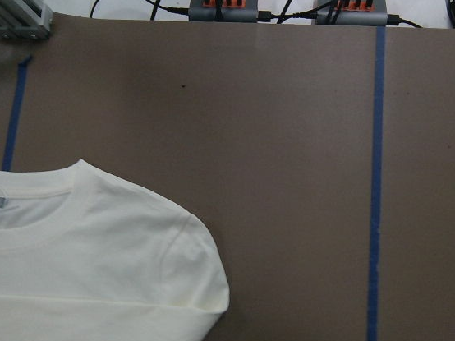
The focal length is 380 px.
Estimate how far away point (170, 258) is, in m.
0.392
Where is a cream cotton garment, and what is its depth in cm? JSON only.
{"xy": [112, 284], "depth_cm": 38.9}
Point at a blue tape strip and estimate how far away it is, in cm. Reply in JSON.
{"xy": [22, 66], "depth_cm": 43.0}
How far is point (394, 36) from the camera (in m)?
0.423
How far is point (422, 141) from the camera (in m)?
0.403
